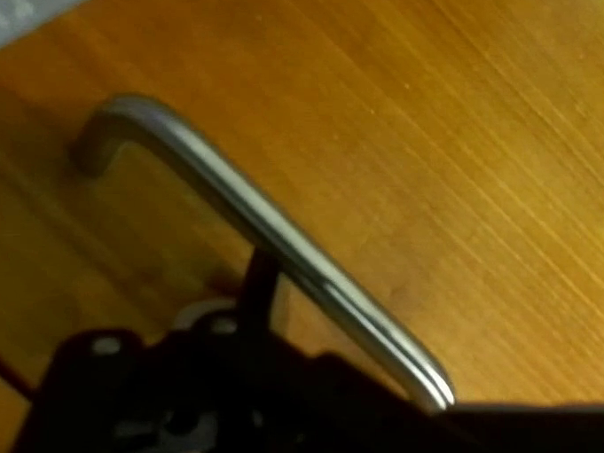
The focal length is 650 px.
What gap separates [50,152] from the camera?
0.15 m

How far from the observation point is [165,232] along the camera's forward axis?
0.513 feet

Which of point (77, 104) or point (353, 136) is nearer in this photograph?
point (77, 104)

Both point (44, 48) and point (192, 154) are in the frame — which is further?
point (44, 48)

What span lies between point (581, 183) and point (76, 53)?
0.600 feet

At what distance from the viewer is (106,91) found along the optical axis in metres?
0.16

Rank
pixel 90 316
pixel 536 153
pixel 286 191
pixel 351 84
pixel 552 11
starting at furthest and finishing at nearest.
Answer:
1. pixel 552 11
2. pixel 536 153
3. pixel 351 84
4. pixel 286 191
5. pixel 90 316

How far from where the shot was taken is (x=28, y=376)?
13.3cm

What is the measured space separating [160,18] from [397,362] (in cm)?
11.4

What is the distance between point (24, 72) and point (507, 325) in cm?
15.0

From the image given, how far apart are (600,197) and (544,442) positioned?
181mm

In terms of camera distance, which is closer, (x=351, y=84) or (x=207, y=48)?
(x=207, y=48)

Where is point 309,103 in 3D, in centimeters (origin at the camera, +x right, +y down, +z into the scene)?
(0.2, -3.7, 19.2)

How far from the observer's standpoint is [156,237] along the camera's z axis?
0.508 feet

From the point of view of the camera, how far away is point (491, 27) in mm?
253

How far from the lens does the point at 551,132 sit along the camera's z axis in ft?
0.81

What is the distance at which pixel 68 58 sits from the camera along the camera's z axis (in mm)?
161

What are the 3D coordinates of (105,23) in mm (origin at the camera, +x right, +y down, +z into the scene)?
(-50, -52, 169)

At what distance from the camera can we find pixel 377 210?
0.19m

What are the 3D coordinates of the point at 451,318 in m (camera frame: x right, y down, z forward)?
(0.044, 0.027, 0.188)

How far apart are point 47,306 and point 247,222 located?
49 millimetres

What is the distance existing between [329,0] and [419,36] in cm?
3.7

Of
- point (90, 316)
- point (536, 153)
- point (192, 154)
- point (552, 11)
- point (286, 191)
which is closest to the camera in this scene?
point (192, 154)
